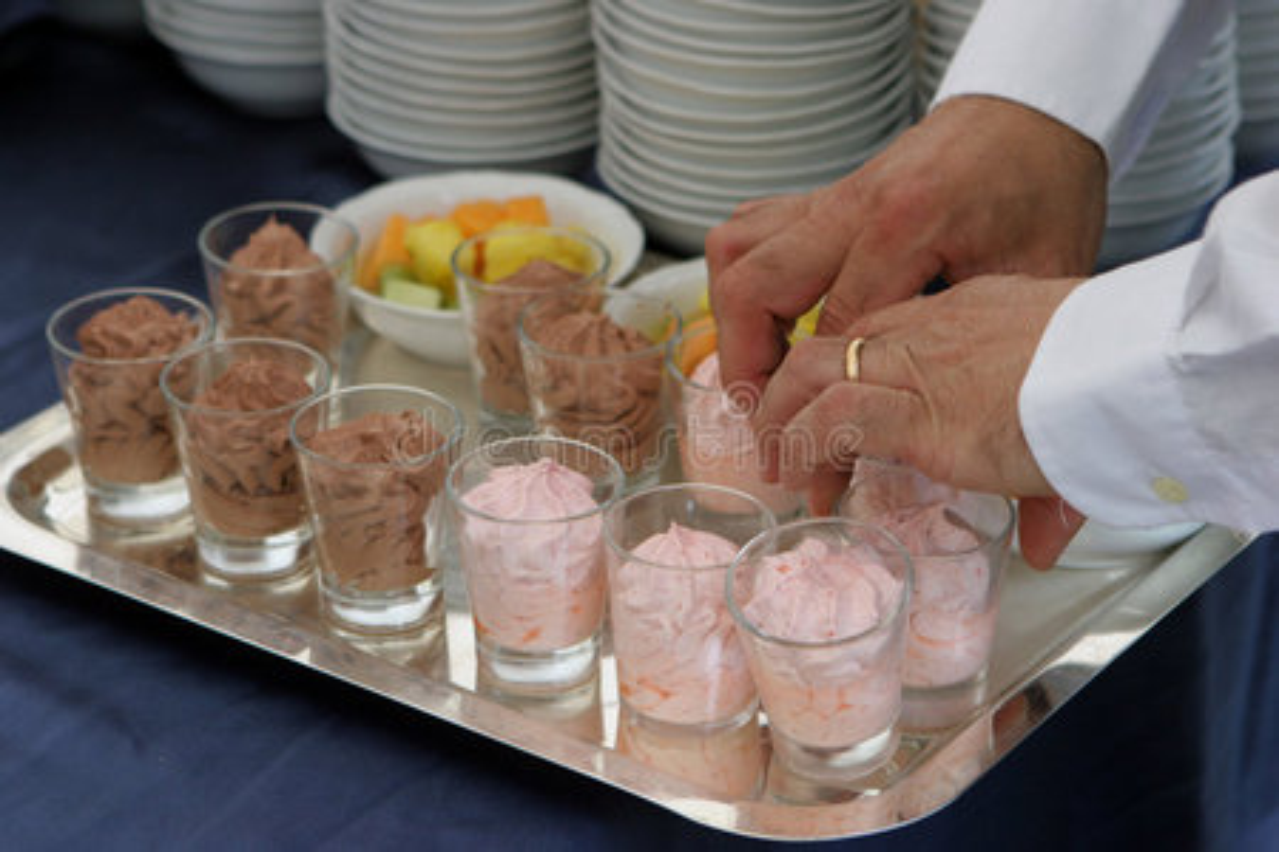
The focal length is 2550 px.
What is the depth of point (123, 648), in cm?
81.1
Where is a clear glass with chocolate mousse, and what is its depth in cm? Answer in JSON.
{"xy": [379, 501], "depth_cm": 78.4}
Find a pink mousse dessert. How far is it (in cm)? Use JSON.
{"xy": [936, 572], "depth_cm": 75.0}
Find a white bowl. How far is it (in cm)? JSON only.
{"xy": [441, 200], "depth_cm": 103.1}
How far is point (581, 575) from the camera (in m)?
0.766
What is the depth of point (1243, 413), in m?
0.701
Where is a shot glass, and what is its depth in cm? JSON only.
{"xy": [825, 640], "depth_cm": 71.1}
